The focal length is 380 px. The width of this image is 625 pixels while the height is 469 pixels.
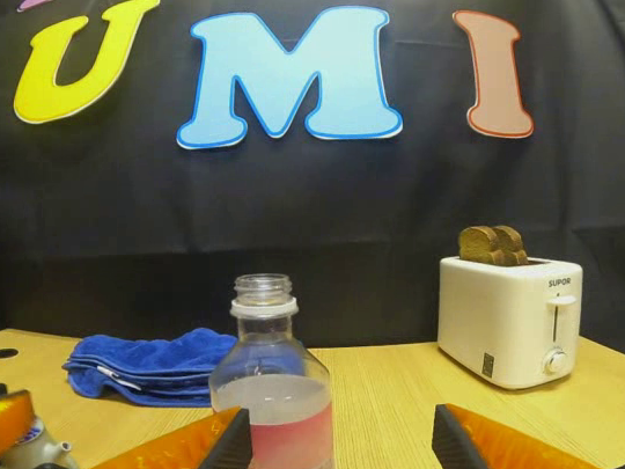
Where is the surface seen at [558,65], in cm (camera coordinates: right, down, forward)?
(48.0, -39.7, 55.7)

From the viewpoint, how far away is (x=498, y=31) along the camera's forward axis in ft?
1.85

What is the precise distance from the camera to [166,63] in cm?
58.4

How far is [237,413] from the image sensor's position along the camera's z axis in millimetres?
135

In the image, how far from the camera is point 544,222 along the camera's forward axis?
0.55 metres

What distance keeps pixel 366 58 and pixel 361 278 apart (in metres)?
0.42

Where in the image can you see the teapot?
[39,446]

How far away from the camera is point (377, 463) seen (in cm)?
24.6

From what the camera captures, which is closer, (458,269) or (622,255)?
(458,269)

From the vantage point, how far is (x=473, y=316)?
0.41 m

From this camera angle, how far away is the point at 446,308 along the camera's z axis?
1.613ft

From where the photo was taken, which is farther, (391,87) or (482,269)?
(391,87)

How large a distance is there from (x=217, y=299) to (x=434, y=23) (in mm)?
678

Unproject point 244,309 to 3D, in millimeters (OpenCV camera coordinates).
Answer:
(-30, 38, 162)

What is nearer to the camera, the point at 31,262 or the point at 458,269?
the point at 458,269

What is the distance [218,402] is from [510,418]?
0.30 meters

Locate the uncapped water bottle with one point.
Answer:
(285,419)

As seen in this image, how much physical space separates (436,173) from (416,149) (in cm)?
5.3

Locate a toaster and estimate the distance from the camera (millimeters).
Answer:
(510, 320), 345 millimeters

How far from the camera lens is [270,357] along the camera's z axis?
0.16 m
